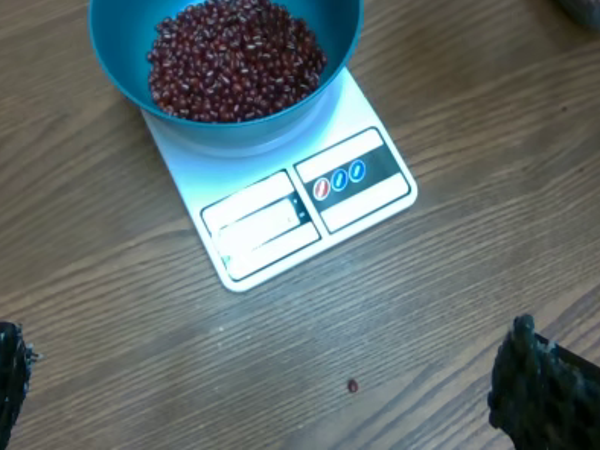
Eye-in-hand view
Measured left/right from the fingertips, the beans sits 21 mm to the left.
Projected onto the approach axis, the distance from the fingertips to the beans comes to 271 mm.
